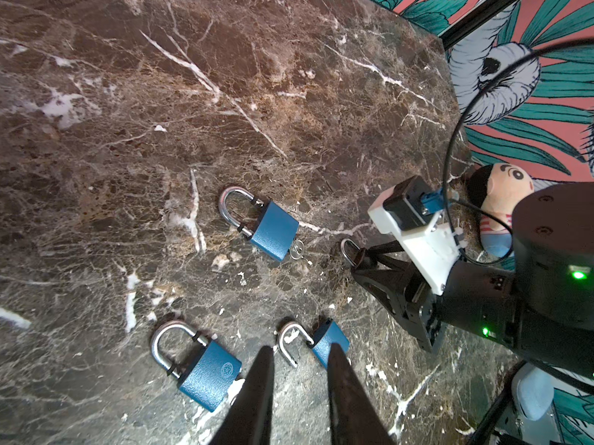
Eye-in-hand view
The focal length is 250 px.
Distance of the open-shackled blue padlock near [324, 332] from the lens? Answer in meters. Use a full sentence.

The open-shackled blue padlock near [324, 332] lies at roughly 0.263 metres from the camera.

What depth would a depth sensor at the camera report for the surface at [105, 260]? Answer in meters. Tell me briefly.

The surface at [105, 260] sits 0.184 metres from the camera.

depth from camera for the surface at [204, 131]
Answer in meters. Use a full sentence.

The camera sees the surface at [204, 131] at a depth of 0.238 metres.

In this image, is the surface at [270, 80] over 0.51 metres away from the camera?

no

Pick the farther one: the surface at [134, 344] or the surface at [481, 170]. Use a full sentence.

In terms of distance to the camera, between the surface at [134, 344] and the surface at [481, 170] the larger belongs to the surface at [481, 170].

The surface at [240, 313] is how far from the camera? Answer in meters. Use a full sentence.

The distance from the camera to the surface at [240, 313] is 0.231 metres.

